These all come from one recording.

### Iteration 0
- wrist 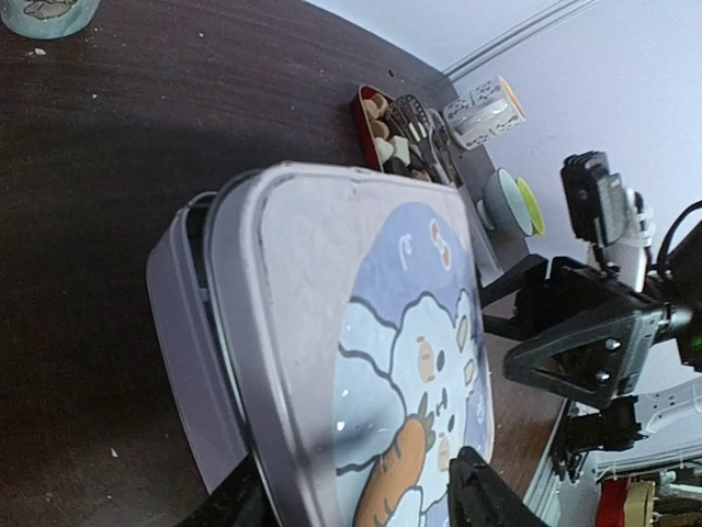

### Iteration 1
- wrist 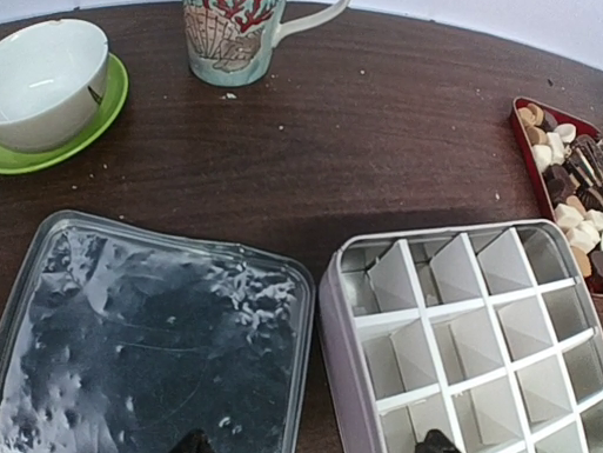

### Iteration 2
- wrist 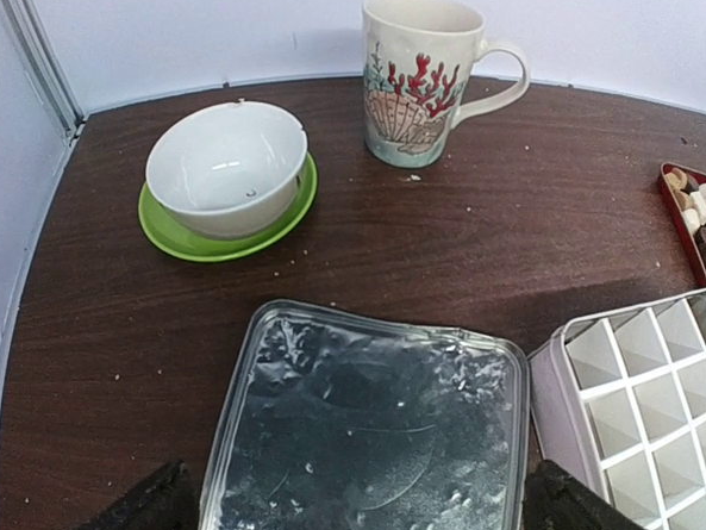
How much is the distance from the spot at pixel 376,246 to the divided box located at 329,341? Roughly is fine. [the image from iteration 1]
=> ~6 cm.
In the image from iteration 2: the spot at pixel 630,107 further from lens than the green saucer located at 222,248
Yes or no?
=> Yes.
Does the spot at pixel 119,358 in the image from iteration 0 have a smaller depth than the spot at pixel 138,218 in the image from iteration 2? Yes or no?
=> Yes.
